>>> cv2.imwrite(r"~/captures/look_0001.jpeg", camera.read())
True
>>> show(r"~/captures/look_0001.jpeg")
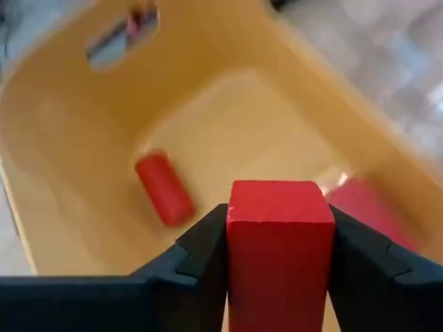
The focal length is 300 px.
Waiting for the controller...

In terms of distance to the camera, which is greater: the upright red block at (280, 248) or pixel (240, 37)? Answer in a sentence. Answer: Between the upright red block at (280, 248) and pixel (240, 37), the more distant from the lens is pixel (240, 37).
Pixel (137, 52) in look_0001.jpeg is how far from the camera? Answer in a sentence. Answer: Pixel (137, 52) in look_0001.jpeg lies at roughly 220mm from the camera.
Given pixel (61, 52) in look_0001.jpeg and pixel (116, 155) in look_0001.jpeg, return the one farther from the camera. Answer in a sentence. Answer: Measured from the camera, the farther of pixel (61, 52) in look_0001.jpeg and pixel (116, 155) in look_0001.jpeg is pixel (116, 155) in look_0001.jpeg.
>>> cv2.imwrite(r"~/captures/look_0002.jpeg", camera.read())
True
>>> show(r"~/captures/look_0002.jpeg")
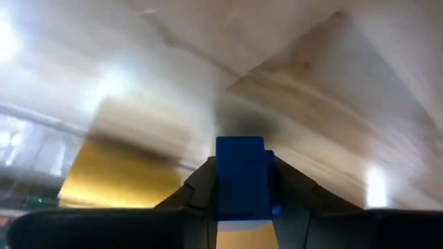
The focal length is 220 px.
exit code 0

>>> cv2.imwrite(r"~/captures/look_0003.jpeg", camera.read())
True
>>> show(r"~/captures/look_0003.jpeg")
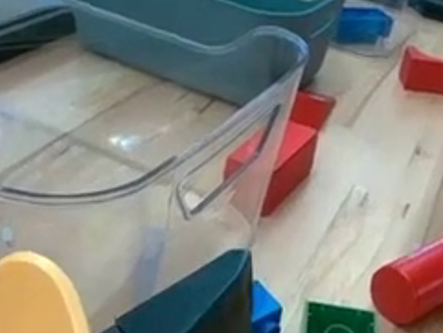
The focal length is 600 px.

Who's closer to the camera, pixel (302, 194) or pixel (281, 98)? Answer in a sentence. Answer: Of pixel (302, 194) and pixel (281, 98), the shallower in depth is pixel (281, 98).
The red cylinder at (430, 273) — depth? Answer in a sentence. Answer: The scene depth at the red cylinder at (430, 273) is 267mm.
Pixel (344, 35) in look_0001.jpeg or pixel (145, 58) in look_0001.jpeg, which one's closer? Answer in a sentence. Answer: Out of pixel (145, 58) in look_0001.jpeg and pixel (344, 35) in look_0001.jpeg, closest to the camera is pixel (145, 58) in look_0001.jpeg.
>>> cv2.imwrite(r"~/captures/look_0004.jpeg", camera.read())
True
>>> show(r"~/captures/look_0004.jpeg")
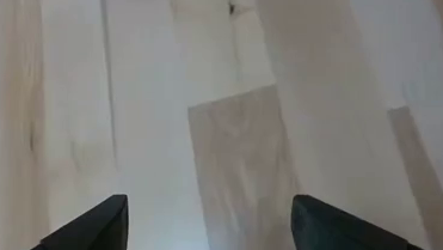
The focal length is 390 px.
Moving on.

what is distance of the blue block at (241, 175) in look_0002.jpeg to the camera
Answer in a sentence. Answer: The blue block at (241, 175) in look_0002.jpeg appears at a camera distance of 80mm.
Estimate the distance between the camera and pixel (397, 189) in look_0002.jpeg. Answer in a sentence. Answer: The estimated depth of pixel (397, 189) in look_0002.jpeg from the camera is 143mm.
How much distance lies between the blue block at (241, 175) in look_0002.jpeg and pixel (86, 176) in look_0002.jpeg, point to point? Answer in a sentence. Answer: In the real scene, the blue block at (241, 175) in look_0002.jpeg and pixel (86, 176) in look_0002.jpeg are separated by 82mm, point to point.
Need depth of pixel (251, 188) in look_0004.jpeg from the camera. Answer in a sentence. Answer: Along the camera's viewing axis, pixel (251, 188) in look_0004.jpeg is 181mm out.
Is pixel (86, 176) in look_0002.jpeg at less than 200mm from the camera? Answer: Yes.
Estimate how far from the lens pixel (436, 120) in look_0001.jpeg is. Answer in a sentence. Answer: Relative to the camera, pixel (436, 120) in look_0001.jpeg sits at a depth of 215mm.
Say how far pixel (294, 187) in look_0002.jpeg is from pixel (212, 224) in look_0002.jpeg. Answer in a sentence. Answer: Between pixel (294, 187) in look_0002.jpeg and pixel (212, 224) in look_0002.jpeg, the distance is 28mm.
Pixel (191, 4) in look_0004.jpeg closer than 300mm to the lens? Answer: Yes.
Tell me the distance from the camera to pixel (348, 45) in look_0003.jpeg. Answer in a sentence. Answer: Seen from the camera, pixel (348, 45) in look_0003.jpeg lies at a depth of 576mm.
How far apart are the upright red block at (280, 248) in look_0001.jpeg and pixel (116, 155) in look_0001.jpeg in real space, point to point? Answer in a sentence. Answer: Going straight from the upright red block at (280, 248) in look_0001.jpeg to pixel (116, 155) in look_0001.jpeg covers 214mm.
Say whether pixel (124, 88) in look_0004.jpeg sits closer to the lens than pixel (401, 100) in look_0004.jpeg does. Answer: No.
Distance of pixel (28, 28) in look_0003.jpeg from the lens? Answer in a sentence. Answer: Relative to the camera, pixel (28, 28) in look_0003.jpeg sits at a depth of 476mm.
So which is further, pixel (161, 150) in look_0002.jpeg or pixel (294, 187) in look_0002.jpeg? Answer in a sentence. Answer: From the camera's viewpoint, the farther of pixel (161, 150) in look_0002.jpeg and pixel (294, 187) in look_0002.jpeg is pixel (161, 150) in look_0002.jpeg.
